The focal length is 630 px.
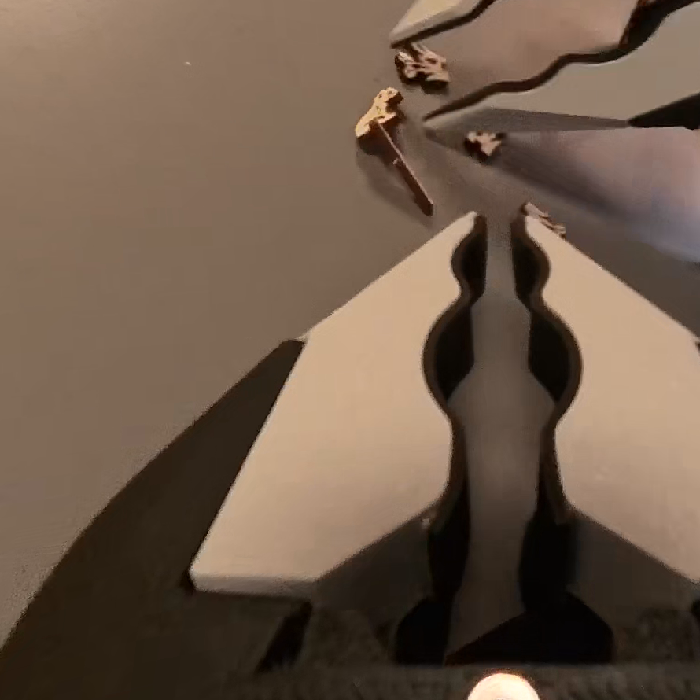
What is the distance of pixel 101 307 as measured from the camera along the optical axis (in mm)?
149

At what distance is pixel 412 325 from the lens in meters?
0.099

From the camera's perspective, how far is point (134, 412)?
0.146 m

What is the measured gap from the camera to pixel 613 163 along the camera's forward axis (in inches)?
9.71

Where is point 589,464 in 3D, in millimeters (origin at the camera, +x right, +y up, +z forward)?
(29, -13, 73)

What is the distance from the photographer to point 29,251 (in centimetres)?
14.6

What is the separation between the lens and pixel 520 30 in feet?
0.793

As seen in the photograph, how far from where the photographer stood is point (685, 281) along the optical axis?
24.7cm

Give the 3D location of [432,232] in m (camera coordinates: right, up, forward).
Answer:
(0.027, 0.037, 0.193)

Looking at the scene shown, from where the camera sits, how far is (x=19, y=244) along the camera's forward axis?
0.146 meters

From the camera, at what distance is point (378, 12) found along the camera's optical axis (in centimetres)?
20.8

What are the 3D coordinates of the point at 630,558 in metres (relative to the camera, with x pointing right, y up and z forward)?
(0.030, -0.022, 0.064)
